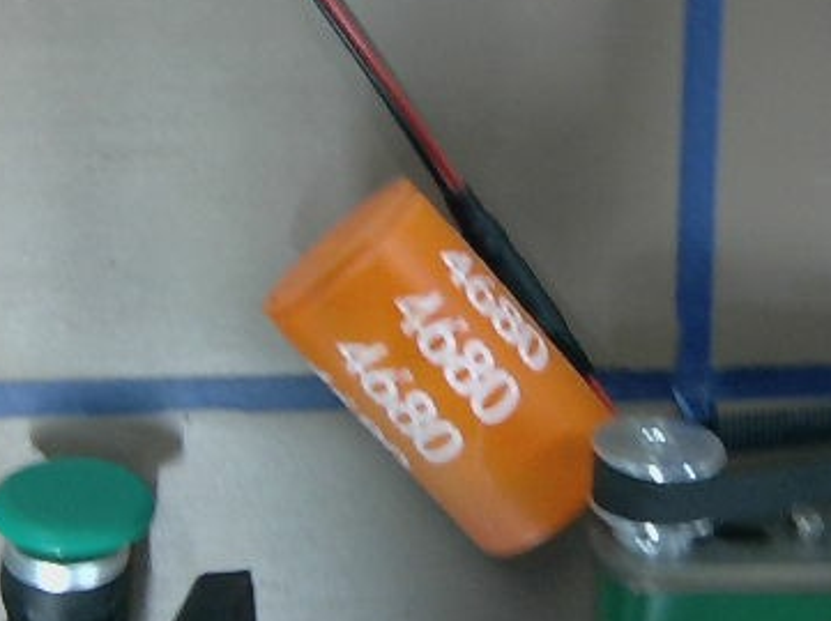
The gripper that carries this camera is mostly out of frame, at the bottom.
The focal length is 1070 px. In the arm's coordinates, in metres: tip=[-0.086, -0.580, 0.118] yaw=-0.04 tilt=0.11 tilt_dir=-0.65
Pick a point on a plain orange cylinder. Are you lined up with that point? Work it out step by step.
Plain orange cylinder: at (394, 309)
Going straight down, the gripper lands at: (516, 407)
Offset right in the image: about -0.026 m
Offset up in the image: about 0.024 m
Image right, in the arm's axes = (cos(yaw), sin(yaw)) = (cos(-0.04), sin(-0.04)) = (0.999, -0.040)
Image up, in the arm's axes = (-sin(yaw), cos(yaw)) = (0.040, 0.999)
Move = offset right * image right + offset up * image up = -0.026 * (0.999, -0.040) + 0.024 * (0.040, 0.999) = (-0.025, 0.025) m
Goal = tip + move = (-0.086, -0.580) + (-0.025, 0.025) = (-0.111, -0.555) m
Distance to move = sqrt((-0.025)^2 + 0.025^2) = 0.035 m
Lined up (within 0.02 m)? 0.035 >= 0.02, so no
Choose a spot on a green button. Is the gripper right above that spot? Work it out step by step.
Green button: at (65, 509)
Going straight down, the gripper lands at: (516, 407)
Offset right in the image: about -0.106 m
Offset up in the image: about -0.027 m
Image right, in the arm's axes = (cos(yaw), sin(yaw)) = (cos(-0.04), sin(-0.04)) = (0.999, -0.040)
Image up, in the arm's axes = (-sin(yaw), cos(yaw)) = (0.040, 0.999)
Move = offset right * image right + offset up * image up = -0.106 * (0.999, -0.040) + (-0.027) * (0.040, 0.999) = (-0.107, -0.023) m
Goal = tip + move = (-0.086, -0.580) + (-0.107, -0.023) = (-0.193, -0.603) m
Distance to move = sqrt((-0.107)^2 + (-0.023)^2) = 0.109 m
Lined up (within 0.02 m)? 0.109 >= 0.02, so no
